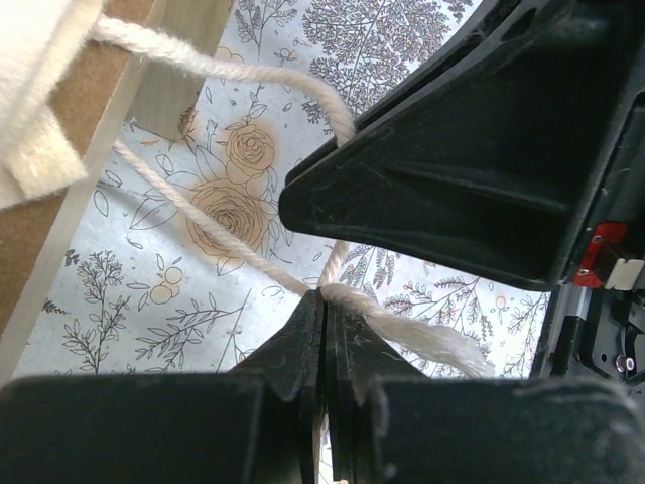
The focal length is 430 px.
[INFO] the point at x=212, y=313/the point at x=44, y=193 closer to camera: point at x=44, y=193
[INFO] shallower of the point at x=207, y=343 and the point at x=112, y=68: point at x=112, y=68
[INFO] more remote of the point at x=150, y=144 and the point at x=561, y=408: point at x=150, y=144
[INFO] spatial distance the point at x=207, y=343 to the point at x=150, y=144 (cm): 10.1
